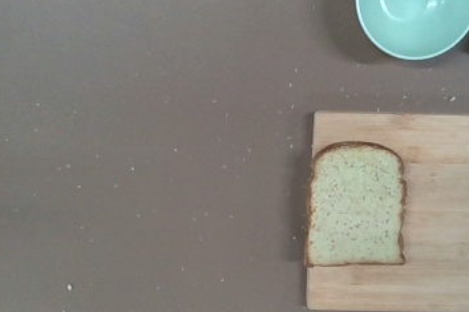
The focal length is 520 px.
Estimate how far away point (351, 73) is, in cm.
56.0
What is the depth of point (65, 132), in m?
0.58
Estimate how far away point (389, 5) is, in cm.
52.9
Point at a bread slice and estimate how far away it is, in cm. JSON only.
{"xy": [356, 194], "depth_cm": 56.7}
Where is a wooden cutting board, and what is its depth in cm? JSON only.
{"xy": [463, 191], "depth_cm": 57.6}
